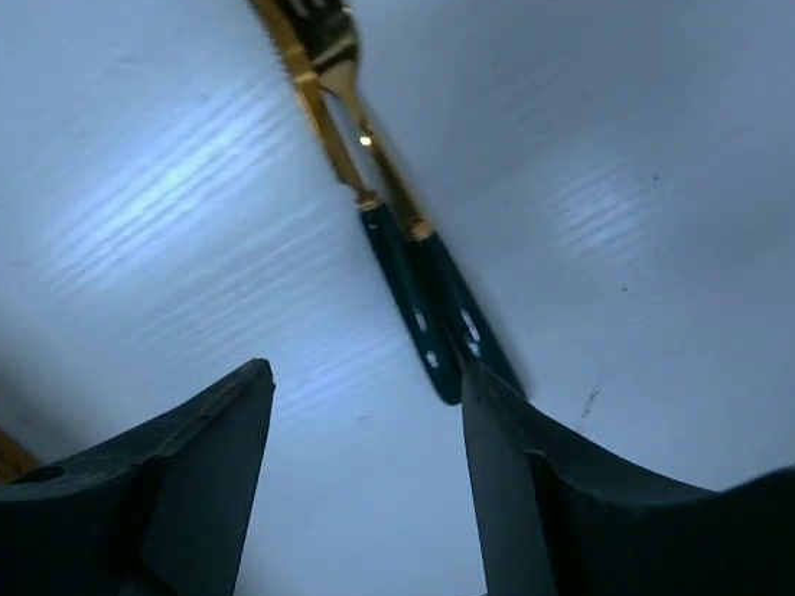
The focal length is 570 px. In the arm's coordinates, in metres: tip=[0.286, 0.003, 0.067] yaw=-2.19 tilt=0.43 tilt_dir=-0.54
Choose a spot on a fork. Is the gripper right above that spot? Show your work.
Fork: at (321, 19)
Going straight down, the gripper lands at: (377, 283)
Gap right in the image ≈ -0.015 m
Gap up in the image ≈ 0.085 m
Image right, in the arm's axes = (cos(yaw), sin(yaw)) = (cos(-2.19), sin(-2.19)) = (-0.580, -0.814)
Image up, in the arm's axes = (-sin(yaw), cos(yaw)) = (0.814, -0.580)
Move = gap right * image right + gap up * image up = -0.015 * (-0.580, -0.814) + 0.085 * (0.814, -0.580) = (0.078, -0.037) m
Target = tip + move = (0.286, 0.003) + (0.078, -0.037) = (0.364, -0.034) m
Distance to move = sqrt(0.078^2 + (-0.037)^2) = 0.086 m
Lined up (within 0.02 m)? 0.086 >= 0.02, so no
